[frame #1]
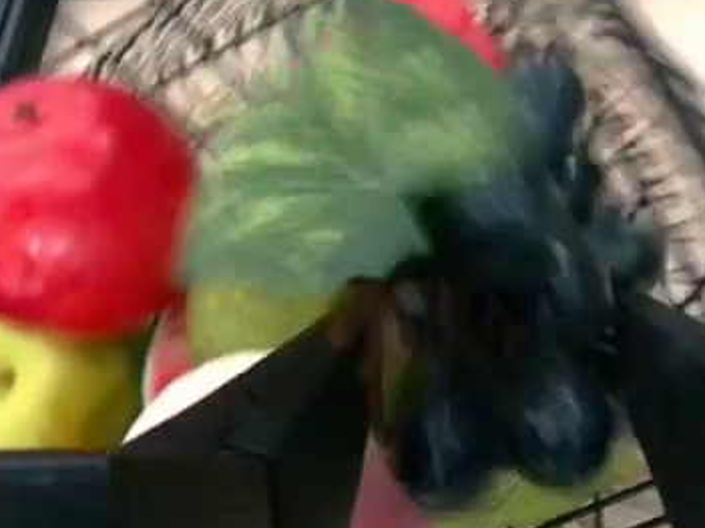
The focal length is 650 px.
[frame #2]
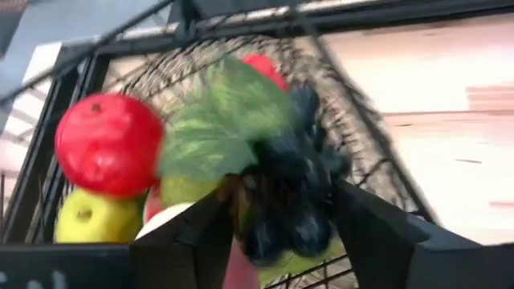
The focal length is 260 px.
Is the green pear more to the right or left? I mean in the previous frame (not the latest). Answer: left
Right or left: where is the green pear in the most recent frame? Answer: left
